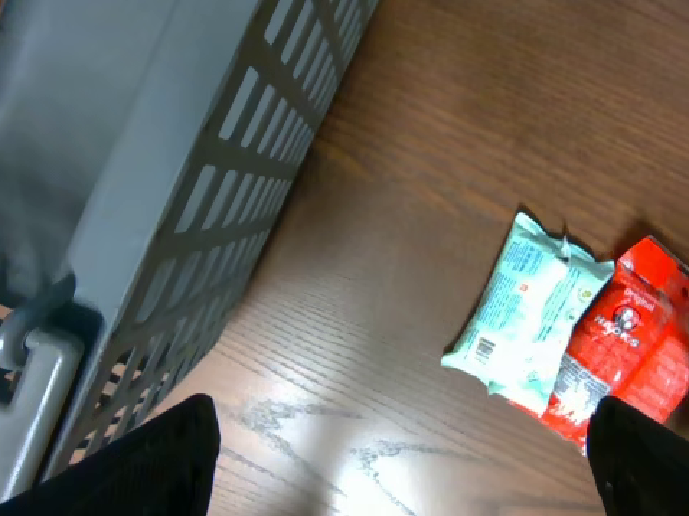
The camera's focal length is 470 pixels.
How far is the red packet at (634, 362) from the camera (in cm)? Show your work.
Actual size ≈ 9.3 cm
Edge pixels: (584, 316), (677, 402)
Apparent size = sqrt((677 - 584)^2 + (402 - 316)^2) = 127 px
Distance = focal length * actual size / apparent size = 470 * 9.3 / 127 = 34.4 cm
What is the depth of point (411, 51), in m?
0.361
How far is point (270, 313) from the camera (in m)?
0.381
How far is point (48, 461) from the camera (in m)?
0.105
